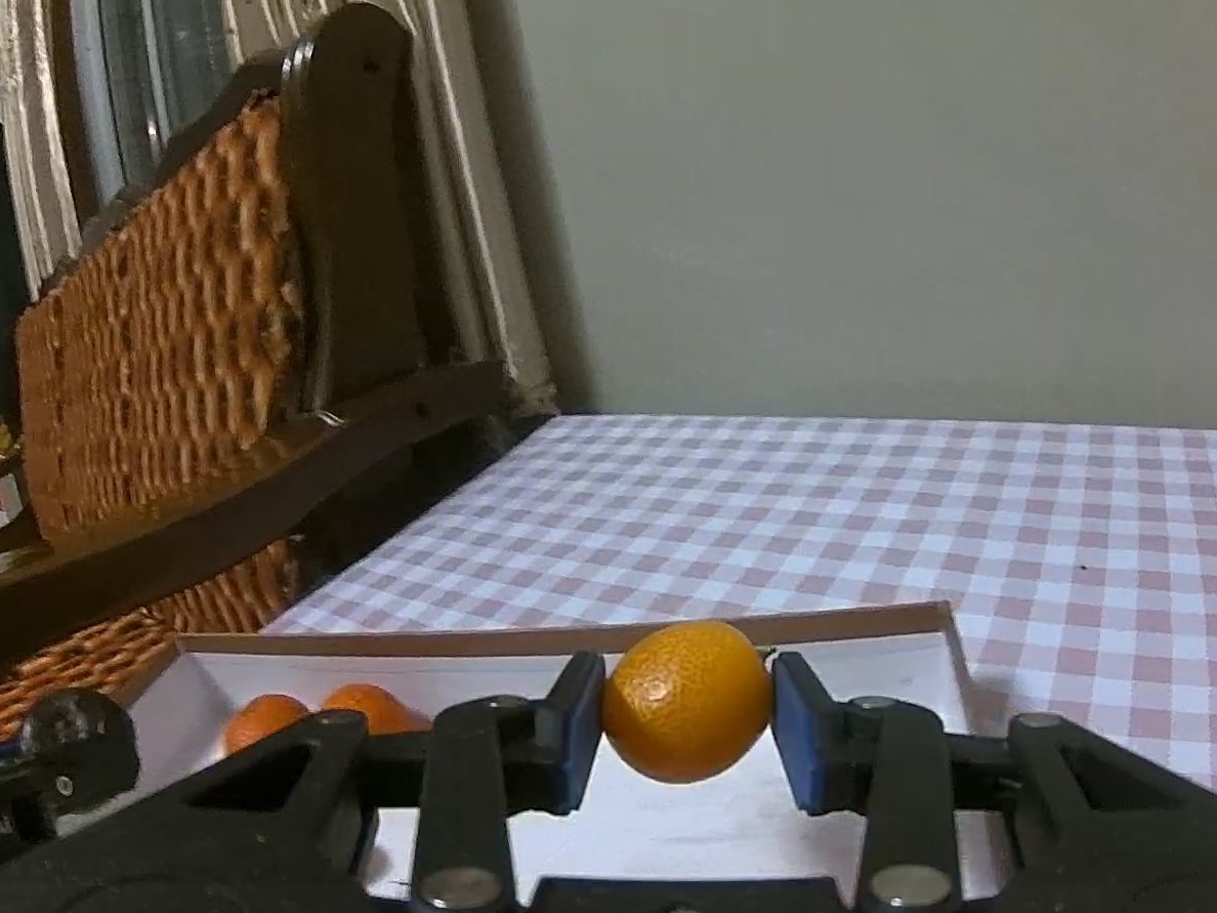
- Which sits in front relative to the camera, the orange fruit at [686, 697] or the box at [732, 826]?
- The orange fruit
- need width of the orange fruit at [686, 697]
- 3.0 cm
